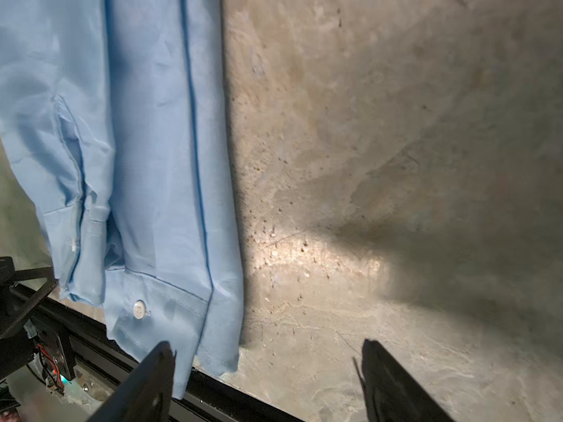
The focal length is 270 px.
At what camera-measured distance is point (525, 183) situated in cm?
9.1

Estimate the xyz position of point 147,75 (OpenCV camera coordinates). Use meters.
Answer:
(-0.071, -0.068, 0.137)

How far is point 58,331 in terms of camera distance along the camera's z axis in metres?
0.304

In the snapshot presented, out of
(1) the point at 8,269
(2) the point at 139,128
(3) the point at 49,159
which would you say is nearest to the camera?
(2) the point at 139,128

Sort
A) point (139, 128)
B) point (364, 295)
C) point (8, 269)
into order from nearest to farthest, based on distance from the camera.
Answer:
point (364, 295)
point (139, 128)
point (8, 269)

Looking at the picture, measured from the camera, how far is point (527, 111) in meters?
0.087

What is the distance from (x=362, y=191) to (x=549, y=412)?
10.1 centimetres

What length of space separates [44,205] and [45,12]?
12.5 cm

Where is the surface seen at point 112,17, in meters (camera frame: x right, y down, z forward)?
(-0.091, -0.097, 0.134)

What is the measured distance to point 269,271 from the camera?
14.9 centimetres

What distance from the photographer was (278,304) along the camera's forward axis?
0.152 m

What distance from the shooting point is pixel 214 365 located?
0.153 metres

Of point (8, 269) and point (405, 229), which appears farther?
point (8, 269)

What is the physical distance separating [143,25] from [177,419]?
0.281 m

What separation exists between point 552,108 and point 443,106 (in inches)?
1.09

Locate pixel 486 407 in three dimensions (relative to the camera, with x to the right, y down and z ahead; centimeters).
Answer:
(8.2, 7.4, 11.5)

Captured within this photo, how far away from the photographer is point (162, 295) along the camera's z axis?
0.174 metres

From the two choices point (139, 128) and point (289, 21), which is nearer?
point (289, 21)

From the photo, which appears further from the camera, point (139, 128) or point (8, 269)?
point (8, 269)

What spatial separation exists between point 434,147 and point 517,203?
0.100 ft

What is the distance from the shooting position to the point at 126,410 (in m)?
0.062

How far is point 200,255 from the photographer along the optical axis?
0.502ft

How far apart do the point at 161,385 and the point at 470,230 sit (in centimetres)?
11.6
